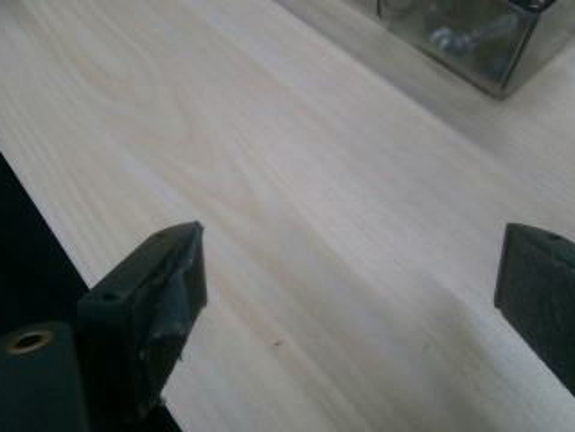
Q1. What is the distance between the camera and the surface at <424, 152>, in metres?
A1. Its depth is about 0.14 m.

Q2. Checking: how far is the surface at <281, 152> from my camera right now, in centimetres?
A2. Depth: 15 cm.

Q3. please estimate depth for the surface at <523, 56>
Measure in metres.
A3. I'd say 0.12 m.

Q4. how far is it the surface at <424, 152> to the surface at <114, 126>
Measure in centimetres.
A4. My estimate is 13 cm.

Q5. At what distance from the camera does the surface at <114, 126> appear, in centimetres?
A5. I'd estimate 18 cm.

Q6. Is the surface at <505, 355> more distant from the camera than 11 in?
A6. No

